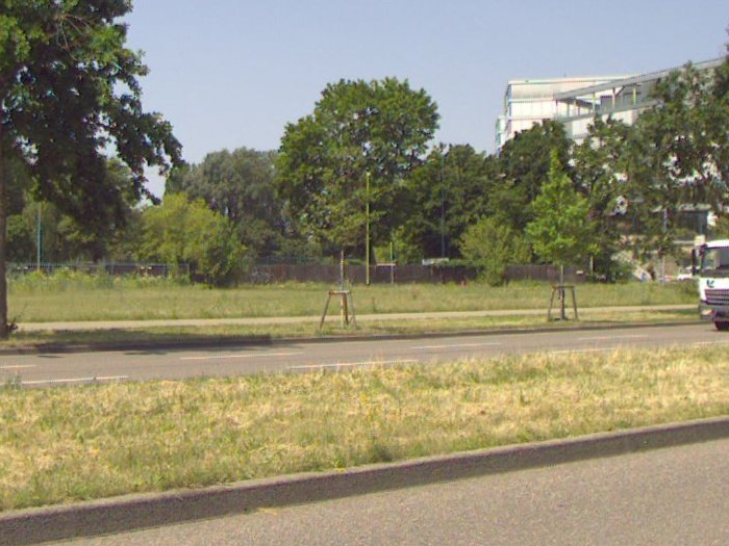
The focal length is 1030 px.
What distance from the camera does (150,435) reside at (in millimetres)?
7030

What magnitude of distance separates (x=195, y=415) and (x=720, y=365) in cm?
759

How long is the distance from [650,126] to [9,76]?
24723 millimetres

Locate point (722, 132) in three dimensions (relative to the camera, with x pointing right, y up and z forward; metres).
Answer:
(12.69, 4.93, 40.17)

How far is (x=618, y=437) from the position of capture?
8.76m

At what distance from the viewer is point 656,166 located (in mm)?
40611

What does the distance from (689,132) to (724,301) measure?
9049 mm

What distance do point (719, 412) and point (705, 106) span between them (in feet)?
100

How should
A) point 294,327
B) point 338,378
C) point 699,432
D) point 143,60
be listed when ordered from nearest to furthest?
1. point 699,432
2. point 338,378
3. point 143,60
4. point 294,327

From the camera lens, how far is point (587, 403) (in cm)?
934

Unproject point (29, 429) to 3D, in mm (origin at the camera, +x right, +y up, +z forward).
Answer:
(-2410, -1090, 7118)

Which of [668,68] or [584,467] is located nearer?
[584,467]

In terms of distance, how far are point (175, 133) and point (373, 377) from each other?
13.3 metres

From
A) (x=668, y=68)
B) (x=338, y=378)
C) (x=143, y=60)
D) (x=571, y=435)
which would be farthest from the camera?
(x=668, y=68)

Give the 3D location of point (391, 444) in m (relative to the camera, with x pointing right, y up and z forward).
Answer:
(0.15, -1.14, 7.22)

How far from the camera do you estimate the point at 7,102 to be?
2128cm

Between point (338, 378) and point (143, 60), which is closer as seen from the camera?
point (338, 378)

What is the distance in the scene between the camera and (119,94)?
70.9ft

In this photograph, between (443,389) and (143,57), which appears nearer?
(443,389)

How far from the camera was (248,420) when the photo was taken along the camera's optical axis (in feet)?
25.5

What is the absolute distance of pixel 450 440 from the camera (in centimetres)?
760

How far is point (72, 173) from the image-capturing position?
76.3ft

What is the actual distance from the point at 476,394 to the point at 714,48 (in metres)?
34.6
